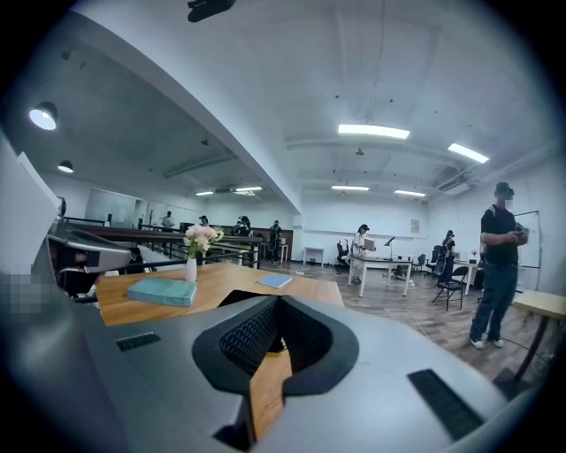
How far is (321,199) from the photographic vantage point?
5.108 m

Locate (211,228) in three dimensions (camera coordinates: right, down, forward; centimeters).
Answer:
(-31.7, -1.0, 58.5)

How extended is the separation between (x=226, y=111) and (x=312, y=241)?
4.730m

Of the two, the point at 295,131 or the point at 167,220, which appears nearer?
the point at 295,131

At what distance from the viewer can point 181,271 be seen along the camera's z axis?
698 mm

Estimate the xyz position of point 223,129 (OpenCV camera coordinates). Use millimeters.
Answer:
(-592, -1066, 1144)

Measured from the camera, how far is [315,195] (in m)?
5.183

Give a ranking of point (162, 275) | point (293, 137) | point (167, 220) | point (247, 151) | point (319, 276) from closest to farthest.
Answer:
point (162, 275)
point (247, 151)
point (293, 137)
point (319, 276)
point (167, 220)

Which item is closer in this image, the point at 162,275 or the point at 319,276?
the point at 162,275

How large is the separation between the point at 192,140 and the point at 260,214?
3654 millimetres

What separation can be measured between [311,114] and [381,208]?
13.918 ft

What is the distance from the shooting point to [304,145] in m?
2.884

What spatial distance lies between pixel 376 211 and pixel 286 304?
18.870 ft

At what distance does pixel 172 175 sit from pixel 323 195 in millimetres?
6058

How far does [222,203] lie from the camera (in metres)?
6.015

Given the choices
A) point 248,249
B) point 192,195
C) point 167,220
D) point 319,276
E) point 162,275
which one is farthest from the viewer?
point 192,195

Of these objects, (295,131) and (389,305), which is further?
(295,131)

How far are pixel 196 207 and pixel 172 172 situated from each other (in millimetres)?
1903

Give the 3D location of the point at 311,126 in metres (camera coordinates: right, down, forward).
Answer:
(0.691, -2.250, 2.391)

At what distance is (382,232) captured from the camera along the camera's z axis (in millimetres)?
4288

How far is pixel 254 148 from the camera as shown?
171.1cm

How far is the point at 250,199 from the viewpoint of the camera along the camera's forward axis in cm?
576.2

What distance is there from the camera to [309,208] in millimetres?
5225
